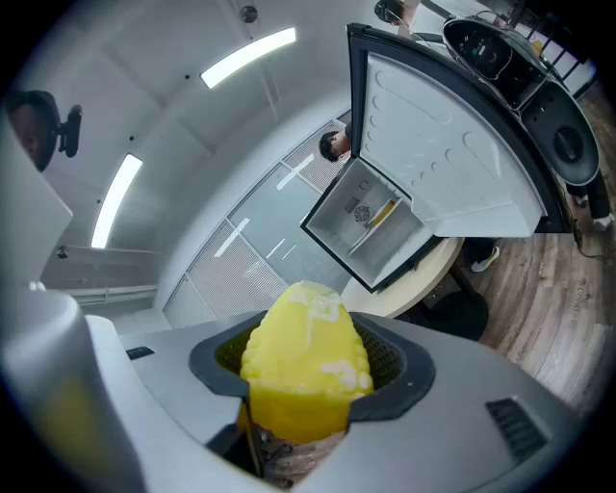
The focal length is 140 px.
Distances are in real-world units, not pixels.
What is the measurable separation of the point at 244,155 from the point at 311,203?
1.347 meters

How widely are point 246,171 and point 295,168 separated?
2.414 ft

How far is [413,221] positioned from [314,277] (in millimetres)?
1211

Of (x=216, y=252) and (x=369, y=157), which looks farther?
(x=216, y=252)

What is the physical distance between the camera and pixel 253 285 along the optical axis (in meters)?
1.702

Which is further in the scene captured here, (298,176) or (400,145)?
(298,176)

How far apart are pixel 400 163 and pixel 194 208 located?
8.784 ft

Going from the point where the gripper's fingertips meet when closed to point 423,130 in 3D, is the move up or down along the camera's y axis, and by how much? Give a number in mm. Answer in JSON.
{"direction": "up", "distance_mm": 260}

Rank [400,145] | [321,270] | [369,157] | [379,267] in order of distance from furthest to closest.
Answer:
[321,270], [379,267], [369,157], [400,145]

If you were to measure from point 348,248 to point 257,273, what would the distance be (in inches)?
52.55

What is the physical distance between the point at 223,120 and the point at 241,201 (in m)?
1.487

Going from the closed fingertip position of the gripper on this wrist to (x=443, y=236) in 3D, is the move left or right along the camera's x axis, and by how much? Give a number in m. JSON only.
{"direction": "right", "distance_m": 0.395}

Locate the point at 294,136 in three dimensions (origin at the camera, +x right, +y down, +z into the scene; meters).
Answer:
(-0.216, -1.566, 1.851)

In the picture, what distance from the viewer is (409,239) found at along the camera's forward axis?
58.5 centimetres

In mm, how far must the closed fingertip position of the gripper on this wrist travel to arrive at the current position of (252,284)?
1804

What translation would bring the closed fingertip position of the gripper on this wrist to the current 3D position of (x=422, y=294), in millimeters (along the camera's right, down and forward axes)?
(353, 104, 258)

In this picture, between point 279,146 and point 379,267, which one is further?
point 279,146

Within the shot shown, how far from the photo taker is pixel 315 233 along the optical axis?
2.137 feet

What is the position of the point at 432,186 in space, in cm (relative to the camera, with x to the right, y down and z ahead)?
(31.4, -14.3, 28.9)

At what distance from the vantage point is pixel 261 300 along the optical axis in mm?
1670

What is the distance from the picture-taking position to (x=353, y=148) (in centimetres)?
42.2

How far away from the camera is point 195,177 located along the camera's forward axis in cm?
201.0

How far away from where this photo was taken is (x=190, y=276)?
6.130ft

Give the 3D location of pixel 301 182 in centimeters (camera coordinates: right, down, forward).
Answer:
(-8.9, -76.5, 175.9)

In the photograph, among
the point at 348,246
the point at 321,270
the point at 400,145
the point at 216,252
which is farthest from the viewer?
the point at 216,252

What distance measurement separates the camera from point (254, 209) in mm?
1804

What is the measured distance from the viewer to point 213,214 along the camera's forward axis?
1.903 m
